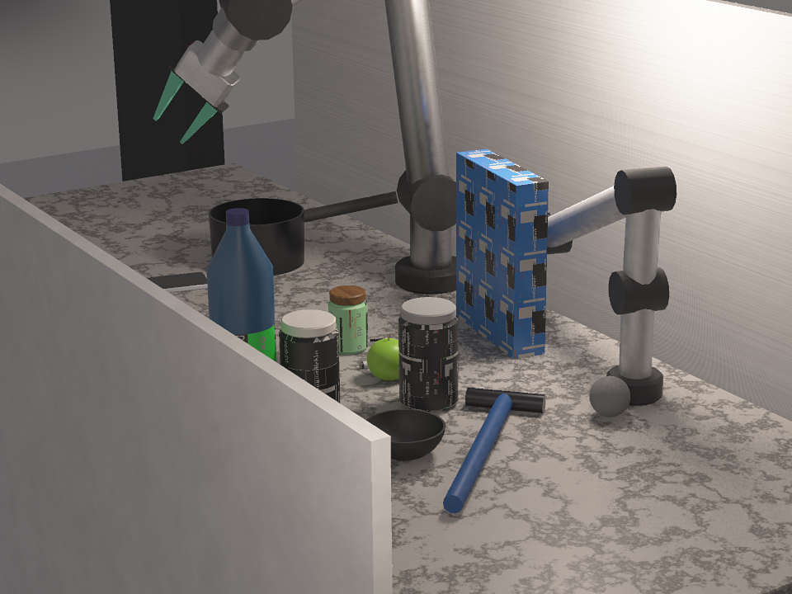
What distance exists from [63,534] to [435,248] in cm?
83.9

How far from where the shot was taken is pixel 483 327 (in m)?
2.54

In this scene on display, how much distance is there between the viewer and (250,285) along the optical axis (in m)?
2.12

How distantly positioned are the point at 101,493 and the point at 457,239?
790 mm

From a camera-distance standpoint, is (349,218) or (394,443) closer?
(394,443)

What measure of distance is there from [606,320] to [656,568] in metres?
0.99

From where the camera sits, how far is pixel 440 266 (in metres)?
2.75

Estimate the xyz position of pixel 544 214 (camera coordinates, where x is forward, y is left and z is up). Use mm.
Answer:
(2399, -219, 123)

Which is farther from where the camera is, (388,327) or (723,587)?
(388,327)

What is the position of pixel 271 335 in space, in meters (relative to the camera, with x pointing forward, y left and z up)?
(2.163, 0.167, -0.051)

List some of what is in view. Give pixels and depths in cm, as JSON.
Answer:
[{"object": "box", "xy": [502, 252], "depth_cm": 244.2}, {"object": "jar", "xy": [312, 349], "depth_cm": 219.1}]

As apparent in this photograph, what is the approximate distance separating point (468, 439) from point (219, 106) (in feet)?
2.28

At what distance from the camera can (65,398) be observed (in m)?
2.10

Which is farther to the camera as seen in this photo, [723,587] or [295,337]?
[295,337]

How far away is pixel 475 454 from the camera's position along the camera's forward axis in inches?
82.09

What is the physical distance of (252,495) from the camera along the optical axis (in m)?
1.66

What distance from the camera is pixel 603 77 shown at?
2.69m

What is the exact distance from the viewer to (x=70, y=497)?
2.16m
